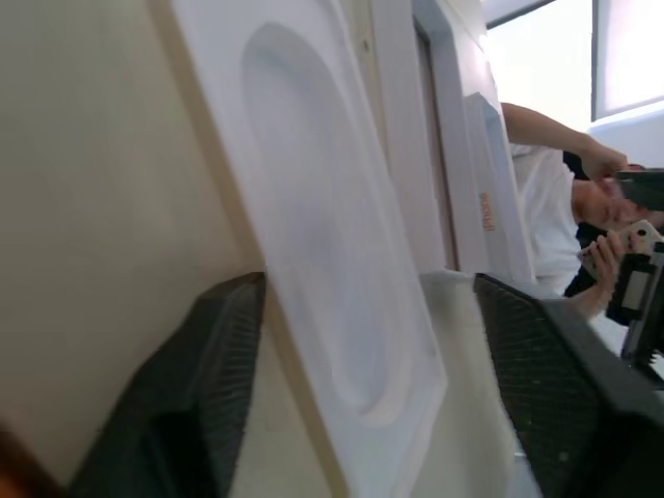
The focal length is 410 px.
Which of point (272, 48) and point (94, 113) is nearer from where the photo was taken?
point (94, 113)

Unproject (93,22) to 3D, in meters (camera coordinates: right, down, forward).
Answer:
(-0.050, -0.049, 0.085)

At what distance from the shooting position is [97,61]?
85mm

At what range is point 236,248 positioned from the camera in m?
0.101

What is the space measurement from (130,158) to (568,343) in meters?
0.091

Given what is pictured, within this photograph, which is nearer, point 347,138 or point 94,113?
point 94,113

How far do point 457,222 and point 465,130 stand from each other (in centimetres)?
7.2

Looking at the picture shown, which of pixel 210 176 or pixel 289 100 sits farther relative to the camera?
pixel 289 100

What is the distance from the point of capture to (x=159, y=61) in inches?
3.75

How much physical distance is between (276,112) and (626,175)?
17.3 cm

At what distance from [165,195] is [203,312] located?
3.3cm

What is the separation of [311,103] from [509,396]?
11.3 centimetres

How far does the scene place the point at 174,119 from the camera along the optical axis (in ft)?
0.316

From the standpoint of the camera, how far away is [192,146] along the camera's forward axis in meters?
0.098

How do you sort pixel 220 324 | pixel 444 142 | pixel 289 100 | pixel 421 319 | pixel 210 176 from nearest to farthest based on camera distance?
pixel 220 324, pixel 210 176, pixel 289 100, pixel 421 319, pixel 444 142

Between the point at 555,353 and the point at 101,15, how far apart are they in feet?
0.366

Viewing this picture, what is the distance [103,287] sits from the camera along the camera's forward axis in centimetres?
7.8

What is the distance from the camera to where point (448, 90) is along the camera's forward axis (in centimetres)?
31.1

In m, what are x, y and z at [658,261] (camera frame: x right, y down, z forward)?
(0.160, 0.005, 0.197)

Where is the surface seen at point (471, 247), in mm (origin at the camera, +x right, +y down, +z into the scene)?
(98, -3, 288)

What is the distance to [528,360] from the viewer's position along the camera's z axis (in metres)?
0.074

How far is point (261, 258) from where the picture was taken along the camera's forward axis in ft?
0.343

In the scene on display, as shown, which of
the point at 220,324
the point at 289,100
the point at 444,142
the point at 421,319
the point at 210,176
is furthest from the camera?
the point at 444,142
